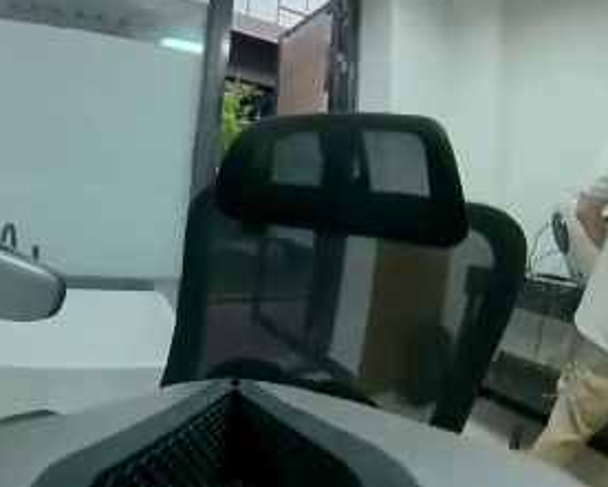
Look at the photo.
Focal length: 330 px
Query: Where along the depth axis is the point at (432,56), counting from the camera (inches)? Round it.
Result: 76 inches
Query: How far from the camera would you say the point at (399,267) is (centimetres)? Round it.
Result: 44 centimetres
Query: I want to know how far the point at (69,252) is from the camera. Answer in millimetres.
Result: 1327 millimetres
